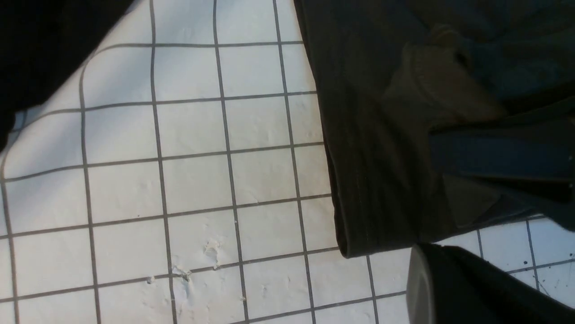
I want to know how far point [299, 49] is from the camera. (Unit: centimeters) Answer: I'd estimate 31.2 centimeters.
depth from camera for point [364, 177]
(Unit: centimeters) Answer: Somewhere near 30.6 centimeters.
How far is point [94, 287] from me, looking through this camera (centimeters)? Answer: 26.7 centimeters or so.
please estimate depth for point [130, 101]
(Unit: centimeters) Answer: Somewhere near 27.9 centimeters.
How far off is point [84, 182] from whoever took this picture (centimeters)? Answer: I'd say 27.2 centimeters.
